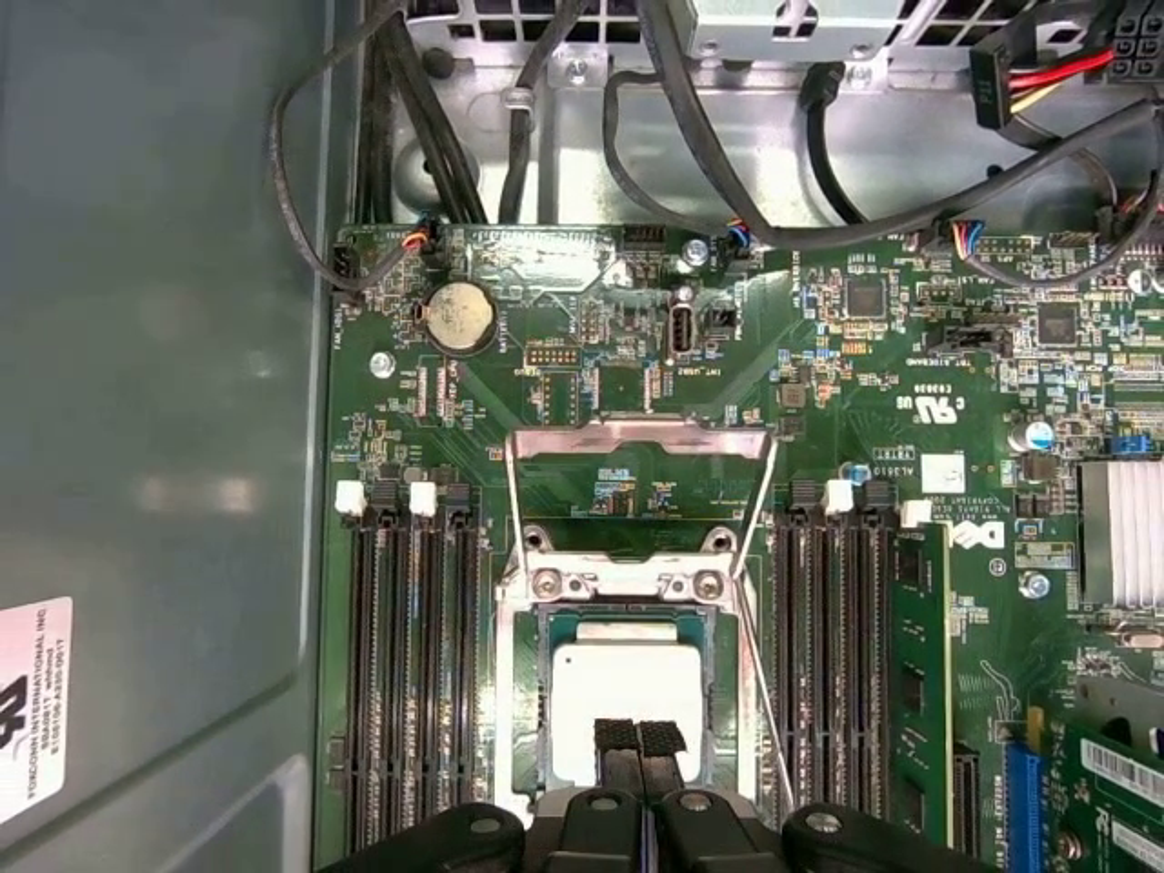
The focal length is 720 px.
The round coin battery at (459,315) lies at roughly 21.3 centimetres from the camera.
To fit around the round coin battery at (459,315), the fingers should spread 2.4 centimetres.
Checking the cpu cover at (637,435) against the white printed sticker at (28,699), the farther from the camera turns out to be the cpu cover.
The camera is separated from the green motherboard at (855,364) by 21.7 centimetres.
